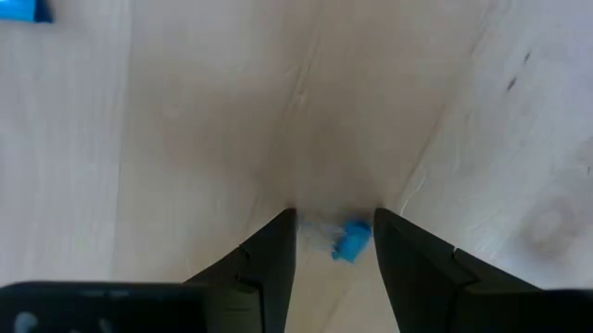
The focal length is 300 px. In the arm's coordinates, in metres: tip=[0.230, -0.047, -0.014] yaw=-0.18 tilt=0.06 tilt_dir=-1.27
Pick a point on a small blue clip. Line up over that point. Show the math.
Small blue clip: pixel (351, 241)
Where the gripper would land: (325, 215)
Gap right in the picture ≈ 0.010 m
Gap up in the picture ≈ -0.009 m
Picture right, in the arm's axes = (cos(yaw), sin(yaw)) = (cos(-0.18), sin(-0.18)) = (0.984, -0.179)
Picture up, in the arm's axes = (-sin(yaw), cos(yaw)) = (0.179, 0.984)
Move = gap right * picture right + gap up * picture up = 0.010 * (0.984, -0.179) + (-0.009) * (0.179, 0.984) = (0.008, -0.011) m
Target = tip + move = (0.230, -0.047) + (0.008, -0.011) = (0.238, -0.058) m
Distance to move = sqrt(0.008^2 + (-0.011)^2) = 0.014 m
Lined up before the move (within 0.02 m)? 0.014 < 0.02, so yes
